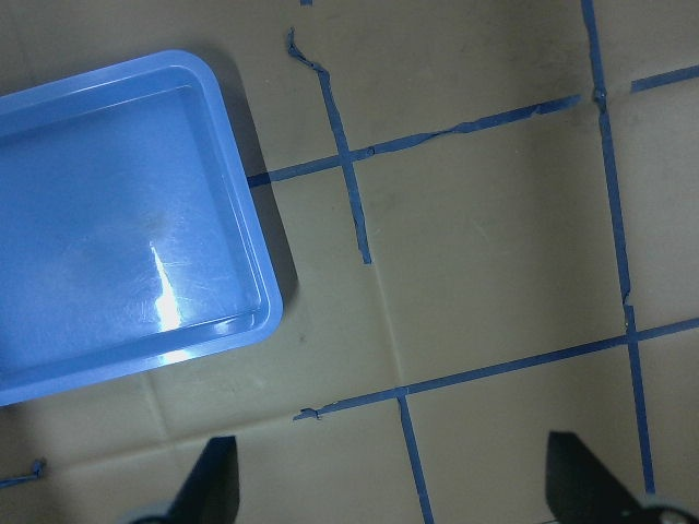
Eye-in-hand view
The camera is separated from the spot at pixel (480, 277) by 49.2 cm.
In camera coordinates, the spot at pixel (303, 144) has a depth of 46.4 cm.
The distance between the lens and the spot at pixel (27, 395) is 48.1 cm.
